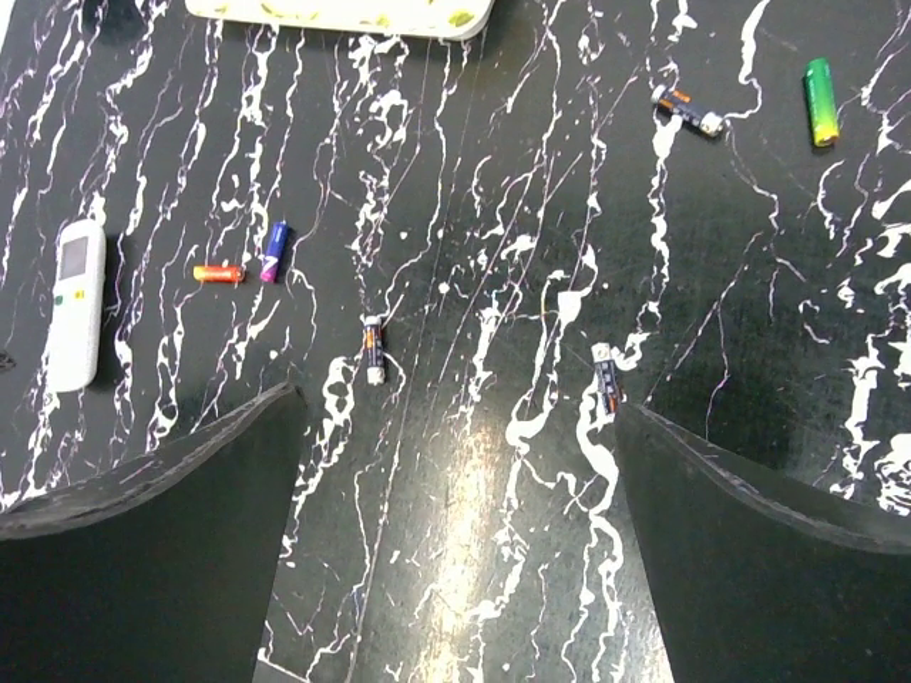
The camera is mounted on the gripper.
**Question:** What is the longest measurement of the remote control?
**Answer:** 14.5 cm

**Question:** Tell me the distance from the camera to the remote control.
**Answer:** 45.4 cm

**Question:** Need to know the nearer one: the red-orange battery located at (217, 273) or the green battery located at (820, 100).
**Answer:** the green battery

